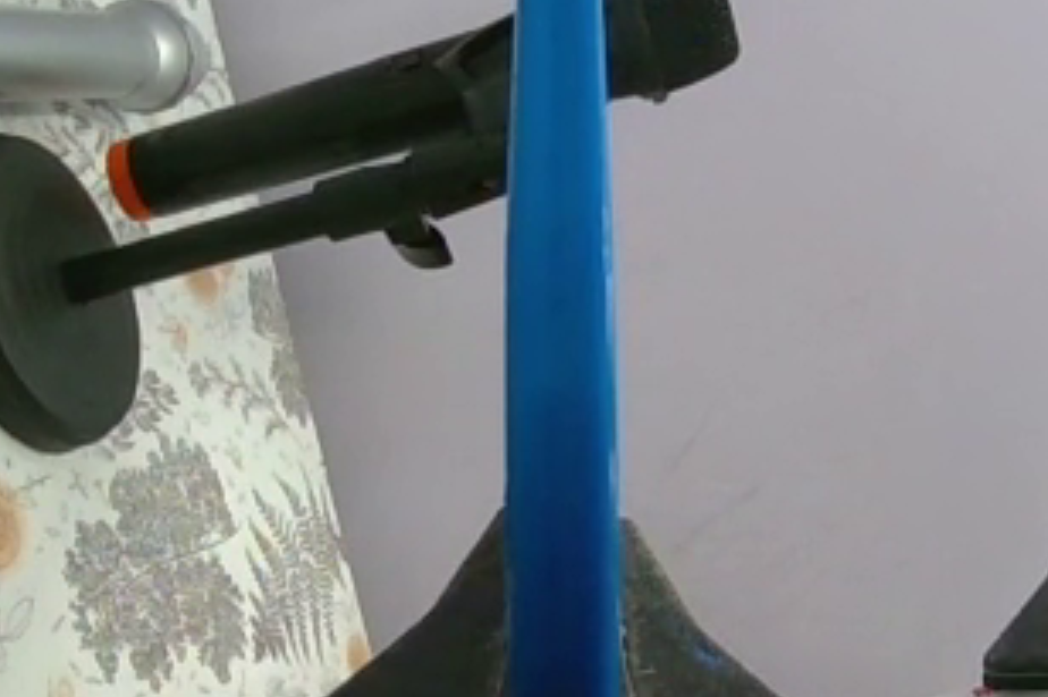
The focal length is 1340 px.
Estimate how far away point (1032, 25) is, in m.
0.751
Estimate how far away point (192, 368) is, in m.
0.610
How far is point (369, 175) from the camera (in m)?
0.455
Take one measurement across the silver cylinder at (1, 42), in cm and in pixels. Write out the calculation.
Actual size ≈ 3.1 cm
Opposite edges: (1, 8), (1, 100)
Apparent size = 100 - 8 = 92 px
